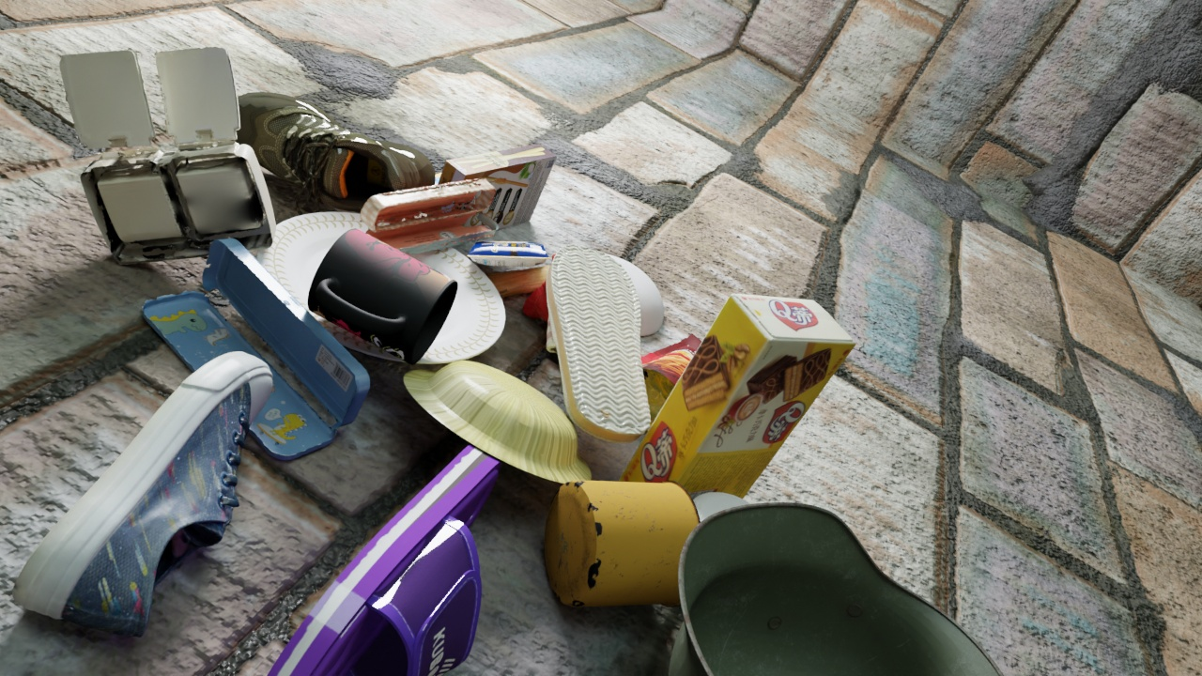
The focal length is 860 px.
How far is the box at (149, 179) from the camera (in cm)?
75.5
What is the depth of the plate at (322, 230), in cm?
84.5
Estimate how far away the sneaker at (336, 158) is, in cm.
93.4
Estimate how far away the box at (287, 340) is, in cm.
71.7
